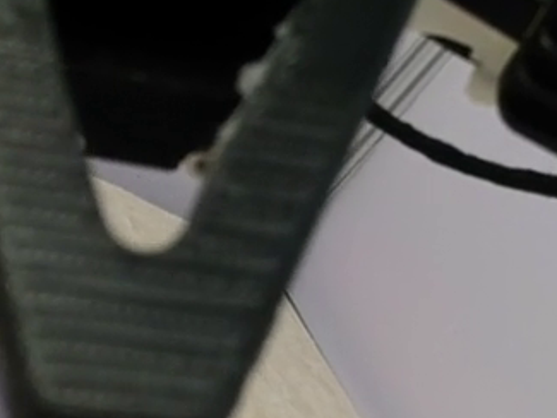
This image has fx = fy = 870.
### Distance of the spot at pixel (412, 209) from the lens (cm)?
Around 89.3 cm.

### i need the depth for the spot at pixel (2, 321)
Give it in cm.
Depth: 6.3 cm.

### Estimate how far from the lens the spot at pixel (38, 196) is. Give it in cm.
Depth: 6.7 cm.

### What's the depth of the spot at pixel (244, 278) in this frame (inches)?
Maybe 2.7 in.

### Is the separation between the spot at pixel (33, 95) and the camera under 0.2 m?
yes

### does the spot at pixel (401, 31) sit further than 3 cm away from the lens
yes

